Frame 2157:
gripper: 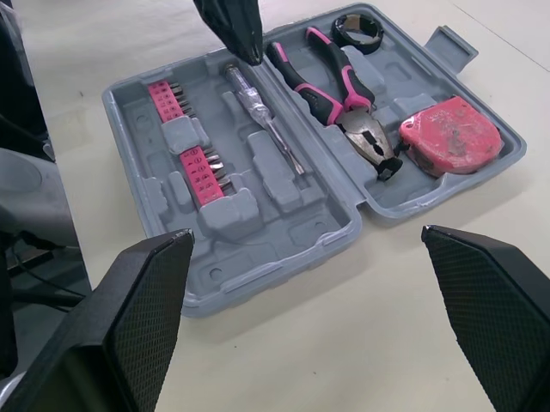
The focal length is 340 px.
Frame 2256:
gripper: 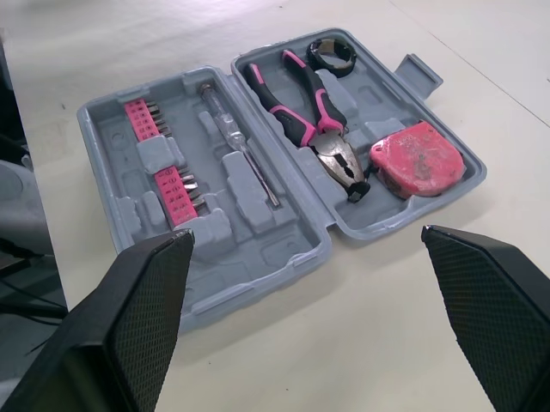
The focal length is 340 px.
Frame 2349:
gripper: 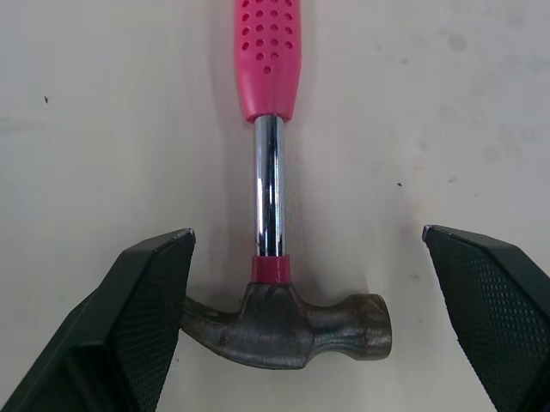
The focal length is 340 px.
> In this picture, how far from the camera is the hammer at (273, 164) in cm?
10.7 cm
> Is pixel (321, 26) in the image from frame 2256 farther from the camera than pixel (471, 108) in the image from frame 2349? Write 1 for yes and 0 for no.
1
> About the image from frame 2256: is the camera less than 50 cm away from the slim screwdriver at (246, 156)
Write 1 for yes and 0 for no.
1
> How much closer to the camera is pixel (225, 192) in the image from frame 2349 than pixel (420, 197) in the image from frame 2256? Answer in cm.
11.7 cm
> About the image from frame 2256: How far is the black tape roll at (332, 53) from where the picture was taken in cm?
32.2 cm
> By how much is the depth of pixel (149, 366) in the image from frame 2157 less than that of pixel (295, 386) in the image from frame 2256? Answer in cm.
11.8 cm
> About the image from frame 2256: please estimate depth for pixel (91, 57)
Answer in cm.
32.9 cm
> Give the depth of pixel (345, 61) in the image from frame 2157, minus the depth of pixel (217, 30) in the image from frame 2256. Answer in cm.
-8.2 cm
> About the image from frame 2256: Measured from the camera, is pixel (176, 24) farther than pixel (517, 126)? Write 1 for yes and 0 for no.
1
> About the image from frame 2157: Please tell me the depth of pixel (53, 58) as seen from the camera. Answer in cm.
31.9 cm
